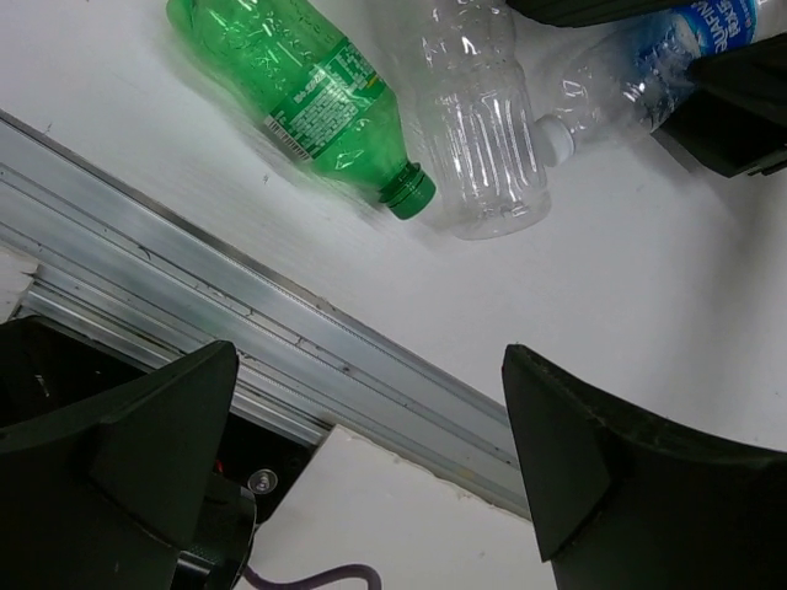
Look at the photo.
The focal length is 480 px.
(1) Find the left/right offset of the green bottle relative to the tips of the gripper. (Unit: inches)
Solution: Best guess: 1.0 inches to the left.
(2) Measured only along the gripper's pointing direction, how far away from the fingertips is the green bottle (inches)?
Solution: About 5.6 inches, forward only.
